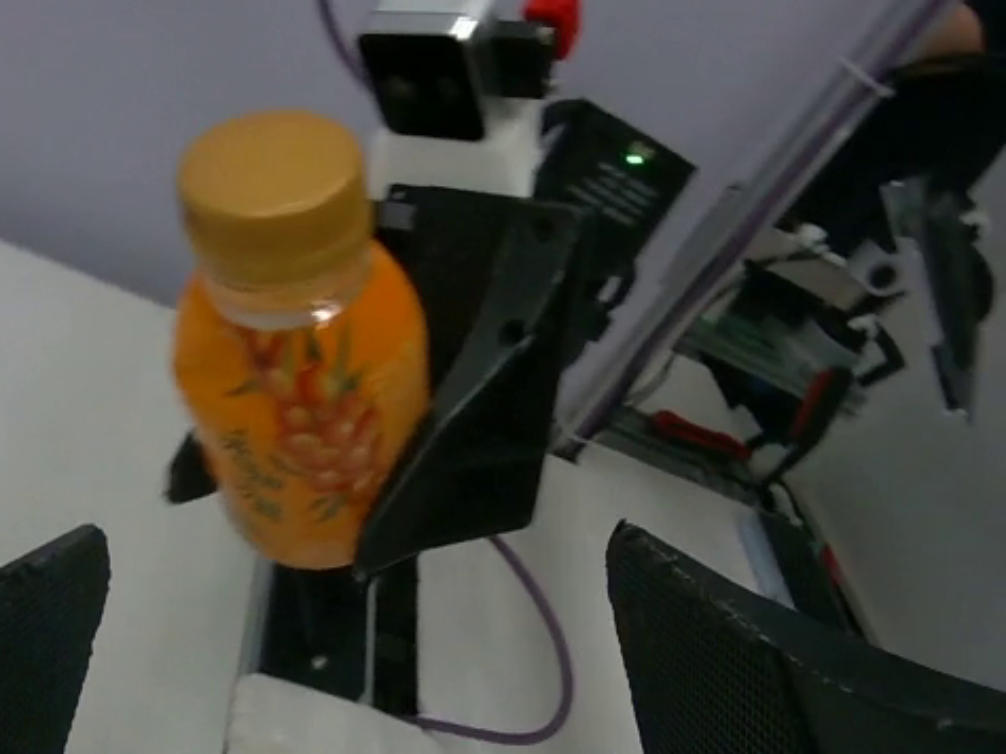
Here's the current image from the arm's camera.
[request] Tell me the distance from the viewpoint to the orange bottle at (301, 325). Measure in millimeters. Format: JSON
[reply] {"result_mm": 174}
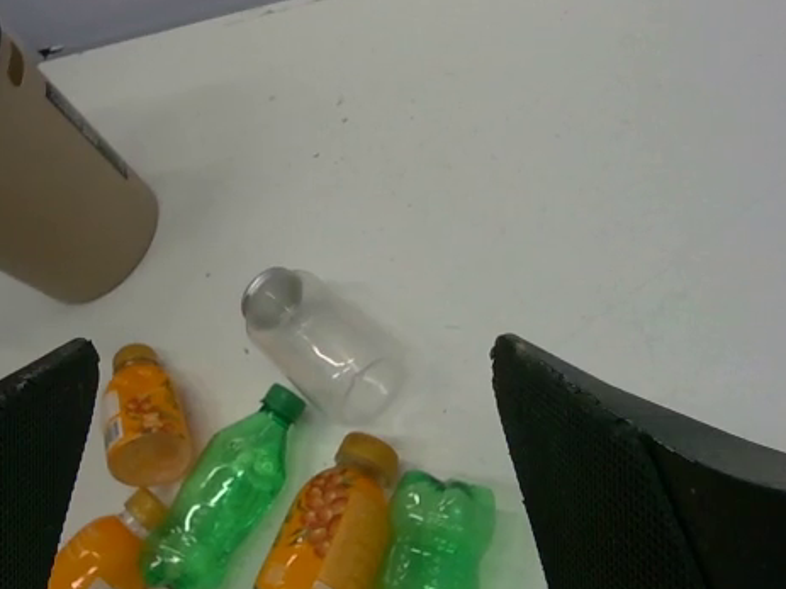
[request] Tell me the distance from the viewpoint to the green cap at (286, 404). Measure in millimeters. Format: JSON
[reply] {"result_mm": 479}
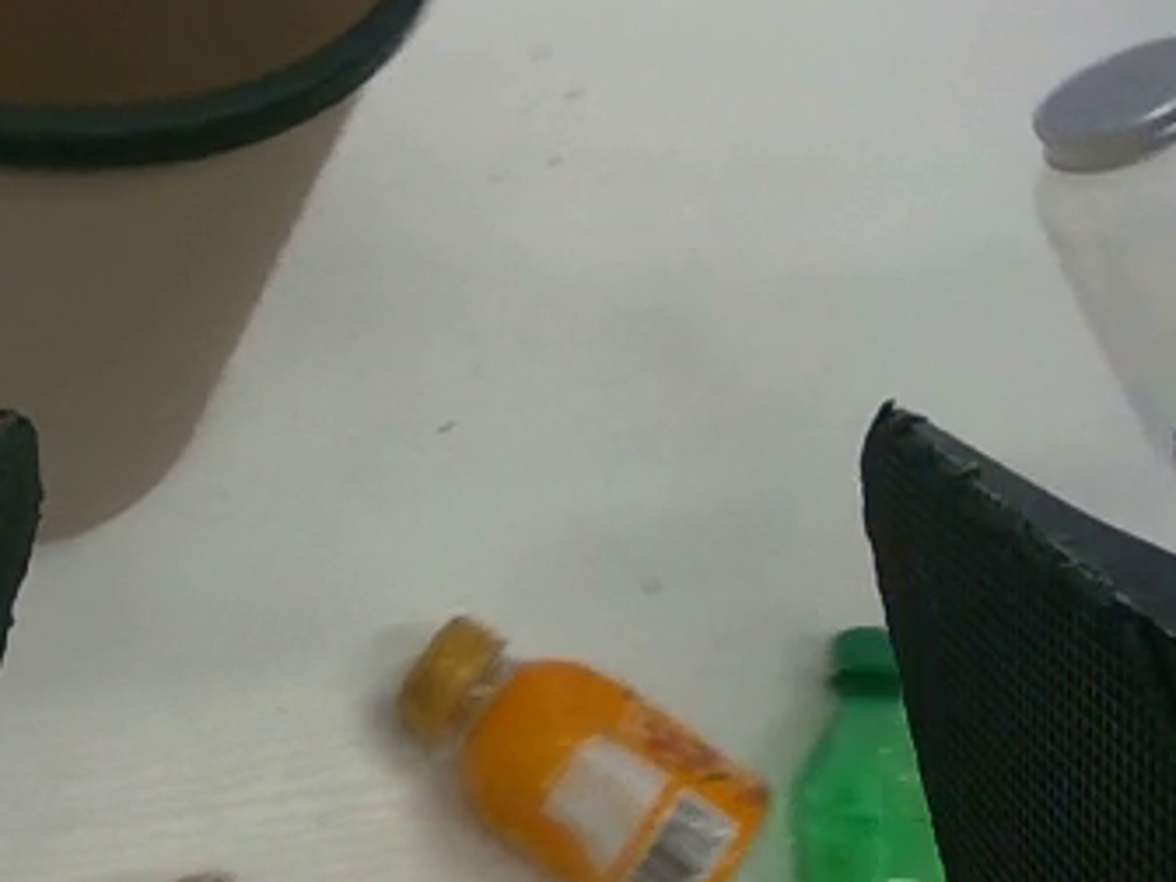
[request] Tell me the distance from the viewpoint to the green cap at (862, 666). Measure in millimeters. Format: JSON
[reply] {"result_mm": 491}
